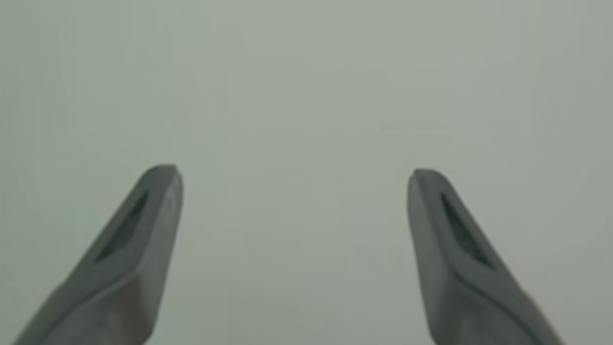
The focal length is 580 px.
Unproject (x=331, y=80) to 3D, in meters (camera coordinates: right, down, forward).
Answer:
(0.023, -0.094, 0.584)

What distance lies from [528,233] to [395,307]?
164mm

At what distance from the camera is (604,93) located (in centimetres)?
56.1

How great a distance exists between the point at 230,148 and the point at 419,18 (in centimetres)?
23.6

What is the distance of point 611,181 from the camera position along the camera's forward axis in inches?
23.01

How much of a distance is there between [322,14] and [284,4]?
39 mm

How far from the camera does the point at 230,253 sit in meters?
0.648

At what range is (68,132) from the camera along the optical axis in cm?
62.6

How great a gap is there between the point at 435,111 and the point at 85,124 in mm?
373

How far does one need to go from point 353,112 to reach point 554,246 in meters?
0.255

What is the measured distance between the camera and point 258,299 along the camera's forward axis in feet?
2.168

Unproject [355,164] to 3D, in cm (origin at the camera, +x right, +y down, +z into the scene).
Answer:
(4.8, -0.9, 60.6)

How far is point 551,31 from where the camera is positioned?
1.804ft

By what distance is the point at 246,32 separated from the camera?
57.9cm

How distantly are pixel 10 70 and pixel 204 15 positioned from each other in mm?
225

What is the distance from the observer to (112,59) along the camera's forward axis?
60.0 cm

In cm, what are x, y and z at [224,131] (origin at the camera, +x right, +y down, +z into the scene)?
(-9.0, -4.4, 60.9)

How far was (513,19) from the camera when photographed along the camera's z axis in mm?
550
